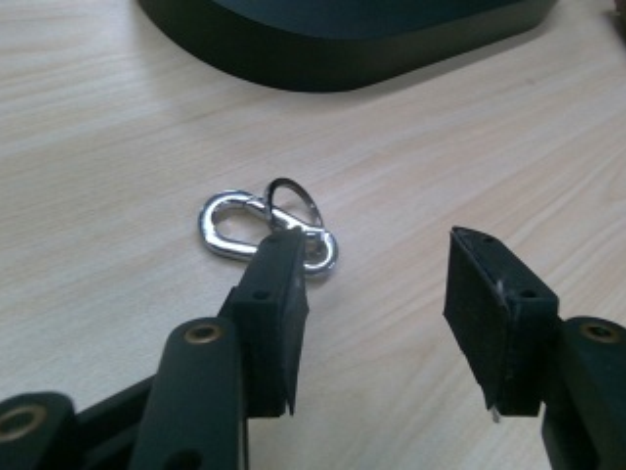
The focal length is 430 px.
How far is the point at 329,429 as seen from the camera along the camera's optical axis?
12.7 cm

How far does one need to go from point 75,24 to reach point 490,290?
18.7 centimetres

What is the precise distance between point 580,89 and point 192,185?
23.9 centimetres

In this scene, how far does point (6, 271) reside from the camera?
12.7 centimetres

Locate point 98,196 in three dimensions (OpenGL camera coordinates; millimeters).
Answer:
(-71, 13, -144)

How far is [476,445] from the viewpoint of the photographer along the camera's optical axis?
0.443 ft

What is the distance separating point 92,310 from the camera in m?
0.128

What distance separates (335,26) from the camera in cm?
17.1

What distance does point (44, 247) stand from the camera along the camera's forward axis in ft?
0.435

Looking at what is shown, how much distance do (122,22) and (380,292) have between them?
0.506 feet

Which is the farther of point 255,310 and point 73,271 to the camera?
point 73,271

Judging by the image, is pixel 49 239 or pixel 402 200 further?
pixel 402 200

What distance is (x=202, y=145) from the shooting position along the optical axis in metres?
0.163

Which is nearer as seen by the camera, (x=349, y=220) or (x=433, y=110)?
(x=349, y=220)

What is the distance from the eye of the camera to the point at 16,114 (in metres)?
0.150

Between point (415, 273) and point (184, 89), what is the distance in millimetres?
117

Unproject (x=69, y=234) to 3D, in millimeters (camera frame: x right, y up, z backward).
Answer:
(-76, 0, -136)
